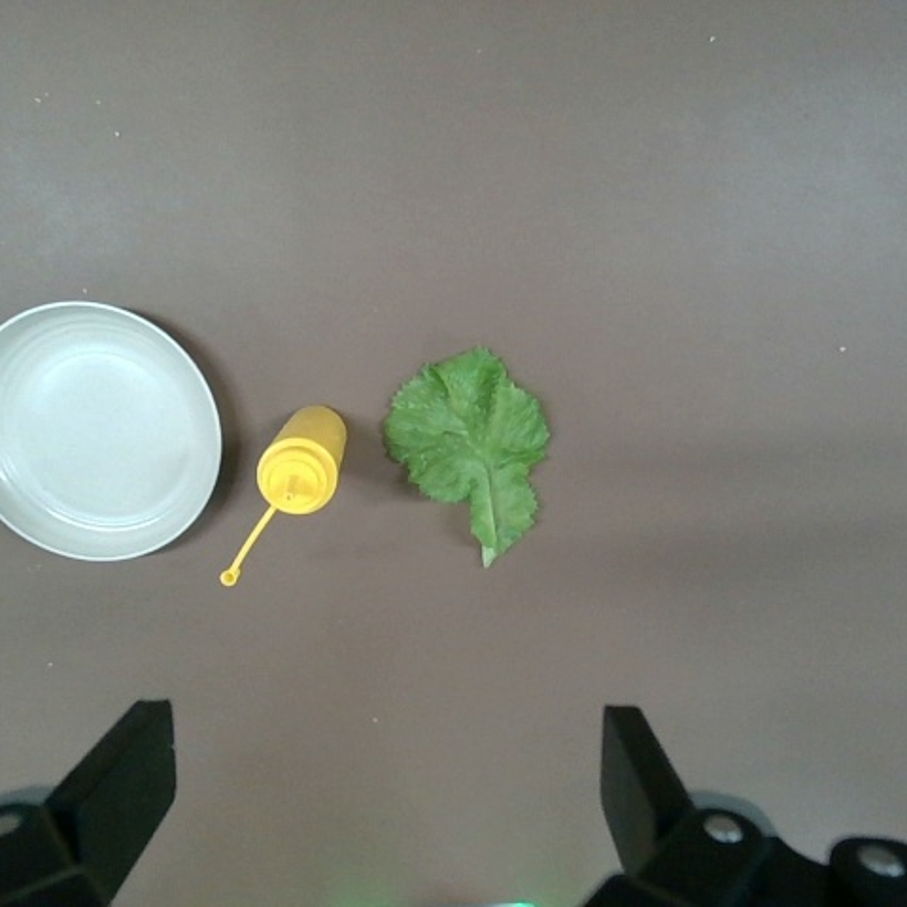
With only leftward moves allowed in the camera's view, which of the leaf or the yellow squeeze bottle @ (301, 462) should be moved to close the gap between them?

The leaf.

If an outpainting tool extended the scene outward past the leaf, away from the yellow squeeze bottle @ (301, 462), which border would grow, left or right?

Right.

